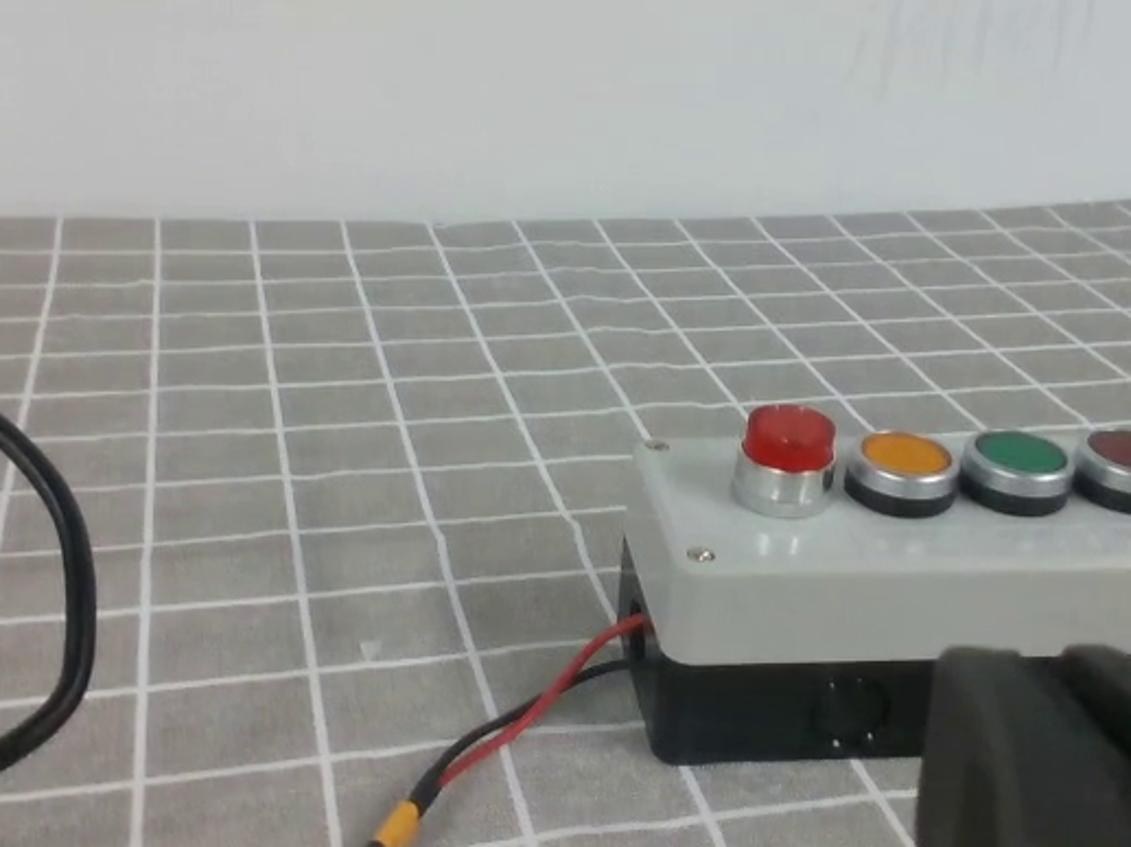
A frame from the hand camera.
Could you tell me the width of the button at (1013,471), in meters? Digits only.
0.028

